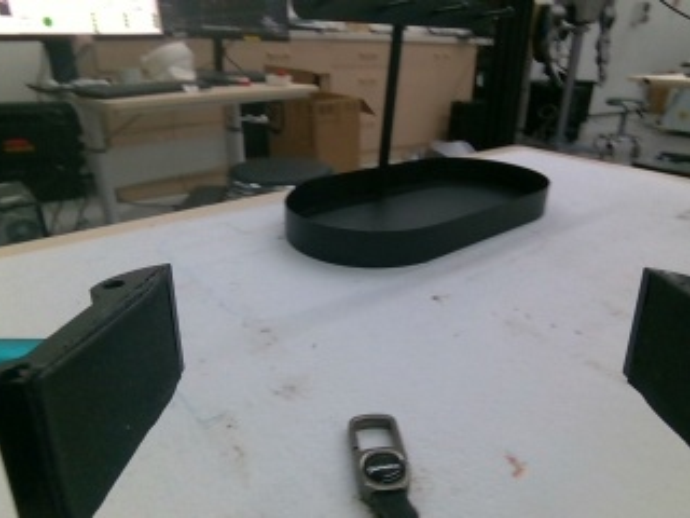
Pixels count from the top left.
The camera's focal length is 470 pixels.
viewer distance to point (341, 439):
20.2 cm.
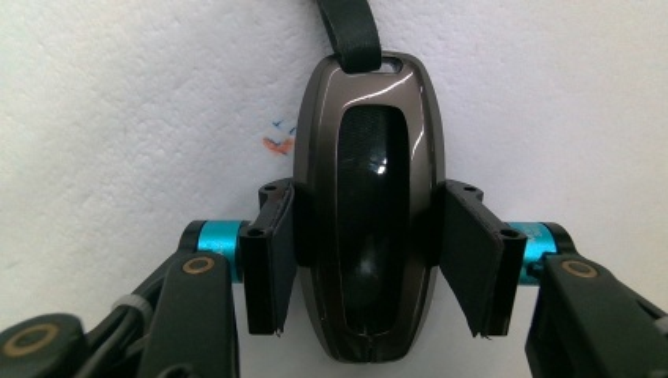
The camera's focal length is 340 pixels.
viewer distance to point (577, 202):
10.8 cm.
